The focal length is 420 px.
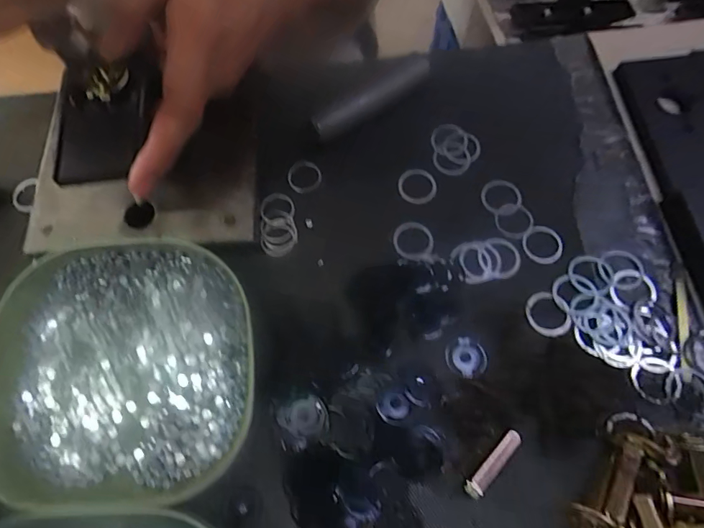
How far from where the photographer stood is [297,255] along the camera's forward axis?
0.889 feet

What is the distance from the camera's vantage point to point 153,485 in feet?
0.707

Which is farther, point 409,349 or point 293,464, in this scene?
point 409,349

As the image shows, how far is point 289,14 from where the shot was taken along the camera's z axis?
0.942 ft

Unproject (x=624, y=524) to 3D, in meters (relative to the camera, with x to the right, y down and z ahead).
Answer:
(0.122, 0.117, 0.203)

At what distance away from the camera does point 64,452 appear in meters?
0.219

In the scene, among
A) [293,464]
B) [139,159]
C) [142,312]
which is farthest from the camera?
[142,312]

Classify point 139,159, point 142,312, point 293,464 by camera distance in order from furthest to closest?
1. point 142,312
2. point 293,464
3. point 139,159

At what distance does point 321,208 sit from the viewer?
28.4 cm

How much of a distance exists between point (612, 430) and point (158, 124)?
0.287 metres

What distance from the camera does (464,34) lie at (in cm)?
60.0

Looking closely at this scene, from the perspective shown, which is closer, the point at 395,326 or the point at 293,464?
the point at 293,464

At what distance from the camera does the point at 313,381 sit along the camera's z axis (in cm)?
24.0

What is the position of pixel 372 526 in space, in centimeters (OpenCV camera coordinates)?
(1.0, 13.6, 22.0)

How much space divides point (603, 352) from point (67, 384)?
0.312 meters

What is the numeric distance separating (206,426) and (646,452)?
0.226m

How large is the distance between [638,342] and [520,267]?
0.240 feet

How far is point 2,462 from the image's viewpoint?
8.04 inches

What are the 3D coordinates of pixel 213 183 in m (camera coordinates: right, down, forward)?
(-0.091, -0.053, 0.268)

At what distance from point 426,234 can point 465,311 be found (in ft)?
0.179

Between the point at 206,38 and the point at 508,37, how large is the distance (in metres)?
0.441

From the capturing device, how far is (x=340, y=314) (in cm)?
26.0

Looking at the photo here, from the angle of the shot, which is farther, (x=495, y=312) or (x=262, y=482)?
(x=495, y=312)
